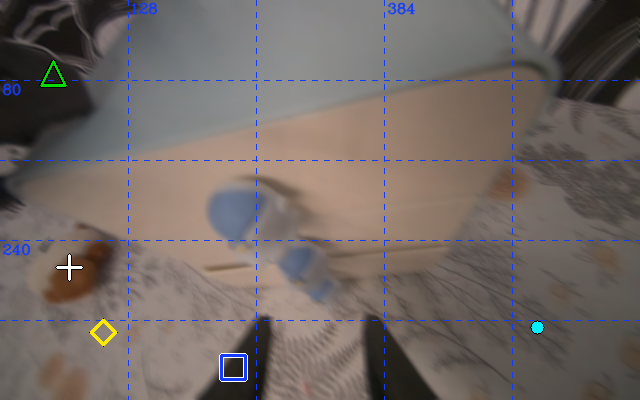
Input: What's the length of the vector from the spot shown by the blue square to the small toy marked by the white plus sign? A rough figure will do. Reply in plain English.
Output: distance from the spot shown by the blue square to the small toy marked by the white plus sign is roughly 12 in
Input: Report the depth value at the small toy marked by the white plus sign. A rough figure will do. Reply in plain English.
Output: From the look of it, the small toy marked by the white plus sign is 10 in from the camera.
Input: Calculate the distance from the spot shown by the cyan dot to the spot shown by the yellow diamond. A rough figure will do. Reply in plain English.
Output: Taking depth into account, the spot shown by the cyan dot and the spot shown by the yellow diamond are 15 in apart.
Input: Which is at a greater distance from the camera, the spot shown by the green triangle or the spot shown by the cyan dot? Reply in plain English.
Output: Of the two, the spot shown by the green triangle and the spot shown by the cyan dot, the farther is the spot shown by the cyan dot.
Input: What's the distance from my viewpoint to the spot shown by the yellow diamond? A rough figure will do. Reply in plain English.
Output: From the viewpoint of this photo, the spot shown by the yellow diamond is 9 in away.
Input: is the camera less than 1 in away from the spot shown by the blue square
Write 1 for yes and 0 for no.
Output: 0
